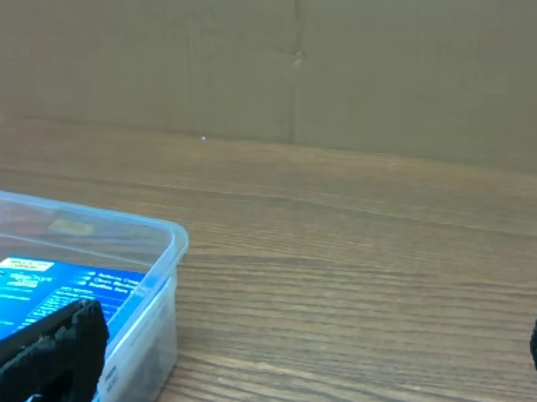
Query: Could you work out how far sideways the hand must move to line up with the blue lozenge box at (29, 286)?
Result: Left: 16.8 centimeters
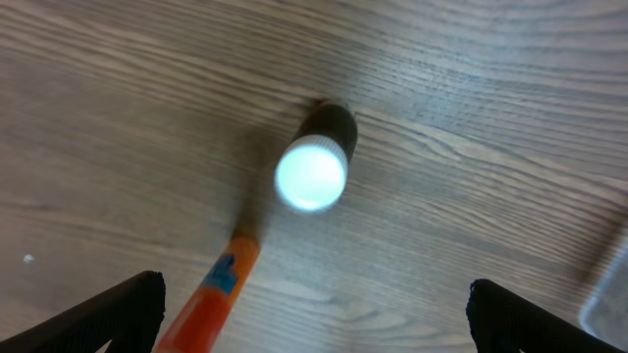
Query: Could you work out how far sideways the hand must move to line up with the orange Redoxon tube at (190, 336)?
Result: Left: 6.9 centimeters
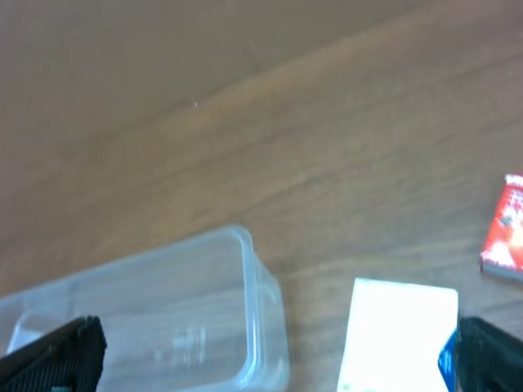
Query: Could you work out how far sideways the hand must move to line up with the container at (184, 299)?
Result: Left: 10.5 centimeters
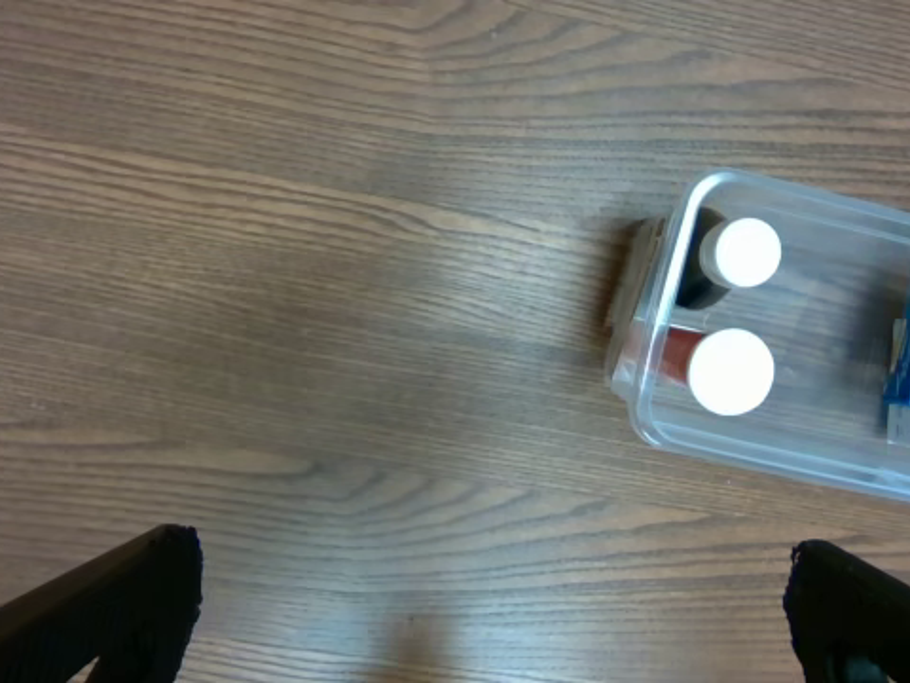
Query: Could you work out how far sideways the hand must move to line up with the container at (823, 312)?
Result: Right: 21.2 centimeters
